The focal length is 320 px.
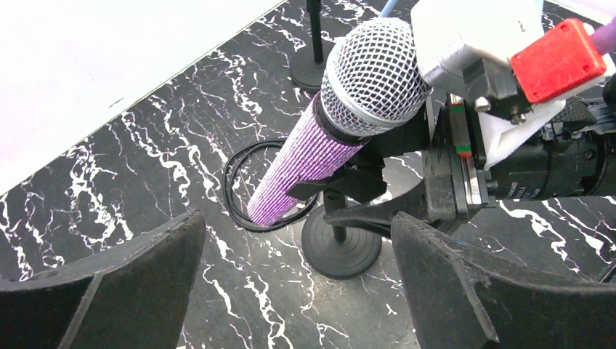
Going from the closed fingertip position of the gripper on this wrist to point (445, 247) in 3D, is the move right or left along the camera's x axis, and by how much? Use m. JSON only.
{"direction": "right", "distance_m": 0.047}

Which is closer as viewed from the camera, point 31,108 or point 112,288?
point 112,288

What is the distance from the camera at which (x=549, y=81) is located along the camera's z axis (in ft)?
0.326

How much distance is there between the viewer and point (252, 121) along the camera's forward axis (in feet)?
1.803

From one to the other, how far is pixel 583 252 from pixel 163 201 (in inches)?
23.28

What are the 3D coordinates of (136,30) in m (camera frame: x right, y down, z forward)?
(-0.295, -0.261, 0.554)

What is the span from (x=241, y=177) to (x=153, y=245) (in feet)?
1.348

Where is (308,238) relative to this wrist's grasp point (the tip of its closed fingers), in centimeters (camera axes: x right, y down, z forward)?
(1.1, 6.9, 29.6)

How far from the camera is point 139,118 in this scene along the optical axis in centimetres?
59.2

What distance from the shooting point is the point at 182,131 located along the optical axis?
563mm

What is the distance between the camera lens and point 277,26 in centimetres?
64.5

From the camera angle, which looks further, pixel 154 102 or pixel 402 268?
pixel 154 102

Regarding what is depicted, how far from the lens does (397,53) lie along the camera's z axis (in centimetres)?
13.6

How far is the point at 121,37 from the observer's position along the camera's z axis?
54.5 cm

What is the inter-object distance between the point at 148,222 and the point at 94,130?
0.247 meters

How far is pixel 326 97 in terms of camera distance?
0.162m

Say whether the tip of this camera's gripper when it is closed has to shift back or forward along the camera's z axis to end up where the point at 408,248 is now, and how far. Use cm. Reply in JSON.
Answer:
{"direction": "back", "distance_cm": 2.5}

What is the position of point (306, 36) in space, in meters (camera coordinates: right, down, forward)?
(0.009, -0.279, 0.620)

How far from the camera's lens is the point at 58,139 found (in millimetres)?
582

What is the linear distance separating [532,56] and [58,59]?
0.641 meters

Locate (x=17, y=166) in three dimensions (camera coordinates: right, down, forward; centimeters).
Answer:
(-52.0, -2.1, 56.5)

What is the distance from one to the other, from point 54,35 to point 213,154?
0.300 meters

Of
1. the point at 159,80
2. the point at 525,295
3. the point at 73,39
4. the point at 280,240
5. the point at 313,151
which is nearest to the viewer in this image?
the point at 525,295

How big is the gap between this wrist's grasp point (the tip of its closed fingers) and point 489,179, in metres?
0.097

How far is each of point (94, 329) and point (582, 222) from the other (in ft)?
1.732

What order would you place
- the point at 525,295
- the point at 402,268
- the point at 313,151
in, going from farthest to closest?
the point at 313,151, the point at 402,268, the point at 525,295

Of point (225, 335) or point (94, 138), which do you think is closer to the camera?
point (225, 335)
